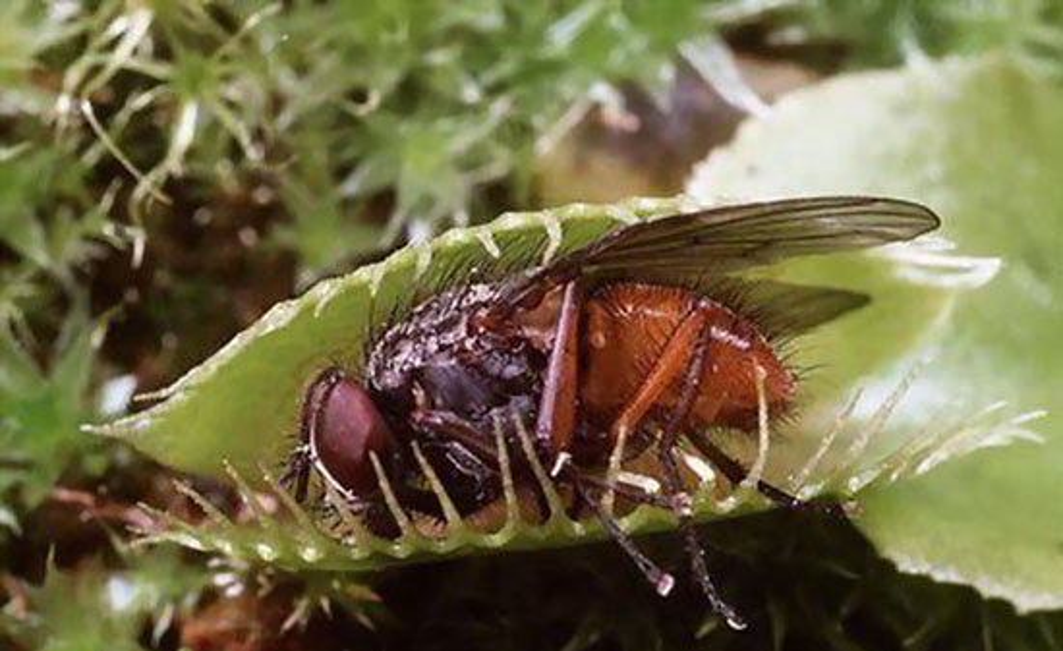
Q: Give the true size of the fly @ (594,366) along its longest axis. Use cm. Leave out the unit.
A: 1.5
